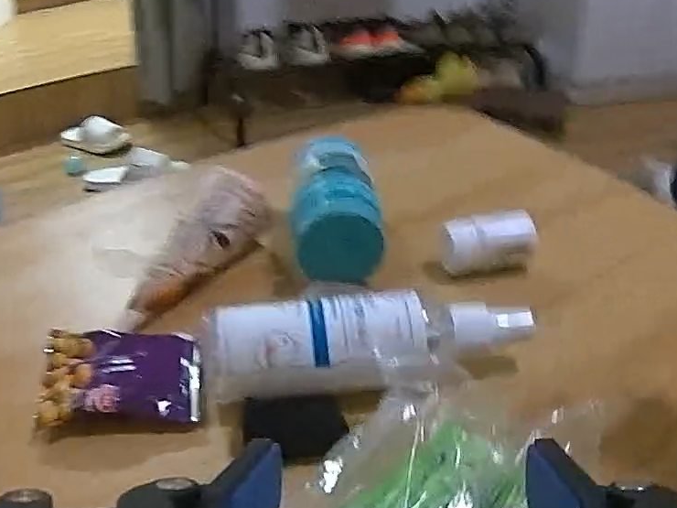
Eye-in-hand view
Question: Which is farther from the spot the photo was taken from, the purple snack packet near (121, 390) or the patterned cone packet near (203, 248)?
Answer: the patterned cone packet

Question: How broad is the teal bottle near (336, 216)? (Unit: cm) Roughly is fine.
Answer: 5 cm

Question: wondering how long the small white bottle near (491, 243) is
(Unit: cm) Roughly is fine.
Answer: 5 cm

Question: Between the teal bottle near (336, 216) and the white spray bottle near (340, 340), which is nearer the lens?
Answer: the white spray bottle

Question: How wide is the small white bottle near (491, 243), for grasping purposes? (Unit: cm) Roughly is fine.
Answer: 3 cm

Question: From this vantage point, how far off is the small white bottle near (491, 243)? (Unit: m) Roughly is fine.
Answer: 0.34 m

